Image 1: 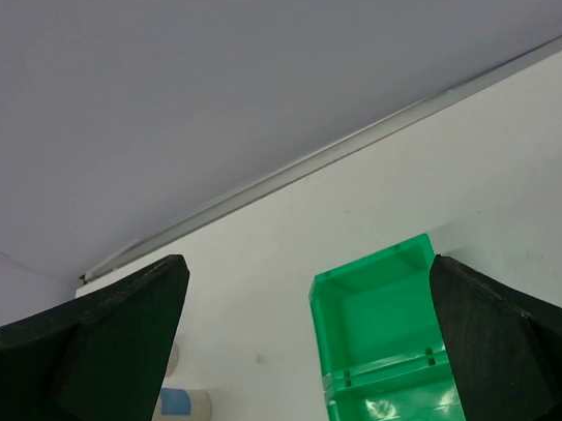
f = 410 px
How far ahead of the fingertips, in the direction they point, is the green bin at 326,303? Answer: Roughly 0.166 m.
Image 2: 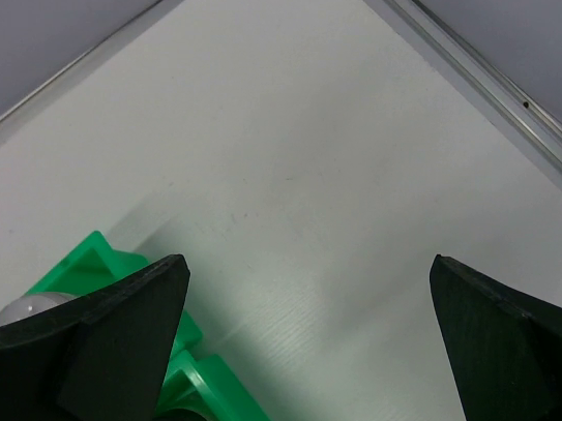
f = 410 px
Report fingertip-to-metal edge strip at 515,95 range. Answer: Approximately 0.375 m.
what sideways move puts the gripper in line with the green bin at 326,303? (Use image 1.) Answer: My estimate is 0.025 m to the right.
